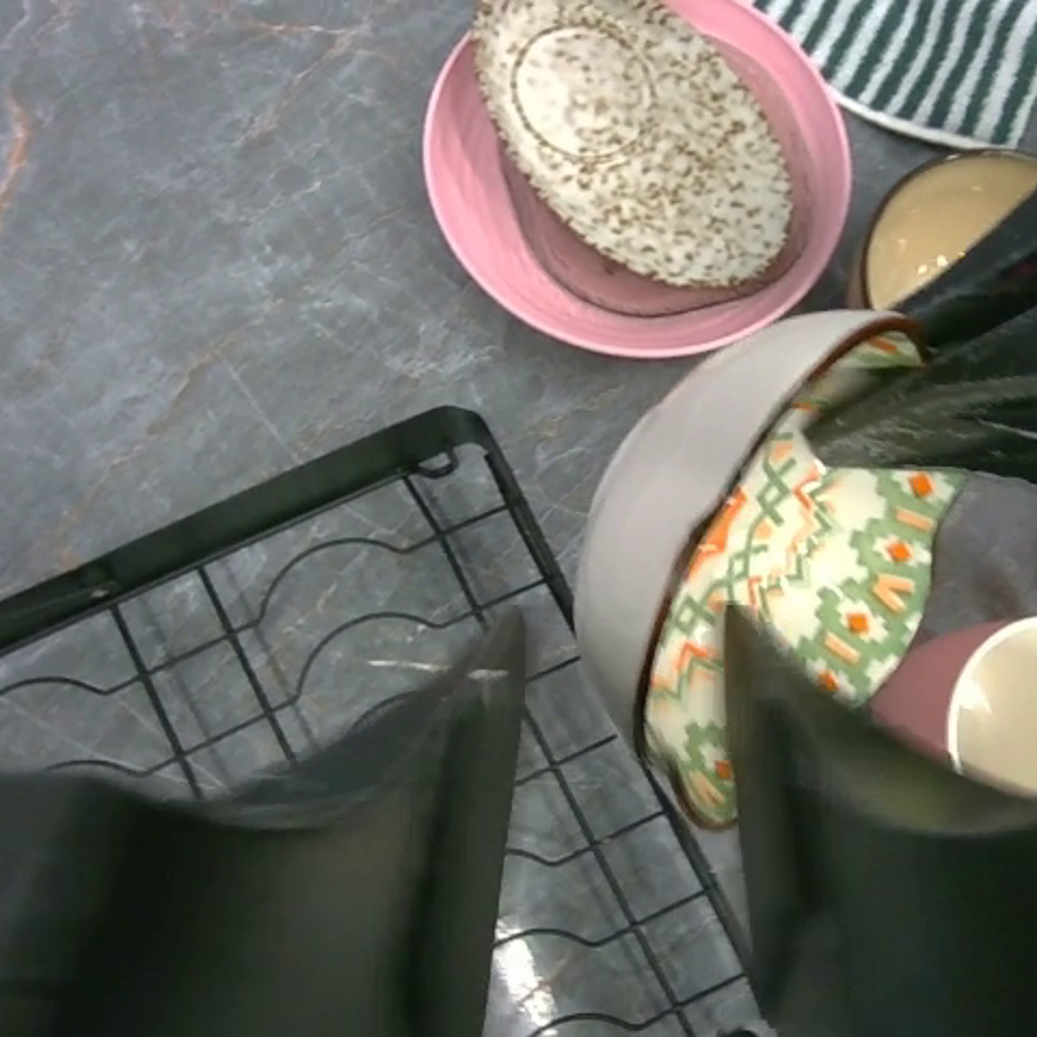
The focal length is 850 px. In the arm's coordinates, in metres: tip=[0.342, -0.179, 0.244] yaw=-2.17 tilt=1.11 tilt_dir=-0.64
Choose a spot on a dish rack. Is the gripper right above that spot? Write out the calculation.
Dish rack: pixel (219, 647)
Going straight down, the gripper lands at: (622, 627)
Error right in the picture: about -0.156 m
Error up in the picture: about 0.014 m, after correcting for the viewing angle (in raw pixels, the point is below the landing spot)
Picture right, in the arm's axes = (cos(yaw), sin(yaw)) = (cos(-2.17), sin(-2.17)) = (-0.564, -0.826)
Picture up, in the arm's axes = (-sin(yaw), cos(yaw)) = (0.826, -0.564)
Move = error right * picture right + error up * picture up = -0.156 * (-0.564, -0.826) + 0.014 * (0.826, -0.564) = (0.100, 0.121) m
New position = tip + move = (0.342, -0.179) + (0.100, 0.121) = (0.442, -0.058) m
Length of the move = sqrt(0.100^2 + 0.121^2) = 0.157 m
Lined up (within 0.02 m)? 0.157 >= 0.02, so no
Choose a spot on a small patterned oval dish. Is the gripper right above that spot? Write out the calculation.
Small patterned oval dish: pixel (631, 128)
Going straight down, the gripper lands at: (622, 627)
Error right in the picture: about 0.017 m
Error up in the picture: about 0.253 m
Picture right, in the arm's axes = (cos(yaw), sin(yaw)) = (cos(-2.17), sin(-2.17)) = (-0.564, -0.826)
Picture up, in the arm's axes = (-sin(yaw), cos(yaw)) = (0.826, -0.564)
Move = error right * picture right + error up * picture up = 0.017 * (-0.564, -0.826) + 0.253 * (0.826, -0.564) = (0.199, -0.157) m
New position = tip + move = (0.342, -0.179) + (0.199, -0.157) = (0.541, -0.336) m
Length of the move = sqrt(0.199^2 + (-0.157)^2) = 0.253 m
Lined up (within 0.02 m)? 0.253 >= 0.02, so no
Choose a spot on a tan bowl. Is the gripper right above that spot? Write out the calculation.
Tan bowl: pixel (953, 199)
Going straight down, the gripper lands at: (622, 627)
Error right in the picture: about 0.162 m
Error up in the picture: about 0.212 m
Picture right, in the arm's axes = (cos(yaw), sin(yaw)) = (cos(-2.17), sin(-2.17)) = (-0.564, -0.826)
Picture up, in the arm's axes = (-sin(yaw), cos(yaw)) = (0.826, -0.564)
Move = error right * picture right + error up * picture up = 0.162 * (-0.564, -0.826) + 0.212 * (0.826, -0.564) = (0.084, -0.253) m
New position = tip + move = (0.342, -0.179) + (0.084, -0.253) = (0.426, -0.432) m
Length of the move = sqrt(0.084^2 + (-0.253)^2) = 0.267 m
Lined up (within 0.02 m)? 0.267 >= 0.02, so no
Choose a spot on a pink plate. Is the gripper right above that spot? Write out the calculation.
Pink plate: pixel (469, 193)
Going straight down, the gripper lands at: (622, 627)
Error right in the picture: about -0.055 m
Error up in the picture: about 0.215 m
Picture right, in the arm's axes = (cos(yaw), sin(yaw)) = (cos(-2.17), sin(-2.17)) = (-0.564, -0.826)
Picture up, in the arm's axes = (-sin(yaw), cos(yaw)) = (0.826, -0.564)
Move = error right * picture right + error up * picture up = -0.055 * (-0.564, -0.826) + 0.215 * (0.826, -0.564) = (0.209, -0.076) m
New position = tip + move = (0.342, -0.179) + (0.209, -0.076) = (0.551, -0.255) m
Length of the move = sqrt(0.209^2 + (-0.076)^2) = 0.222 m
Lined up (within 0.02 m)? 0.222 >= 0.02, so no
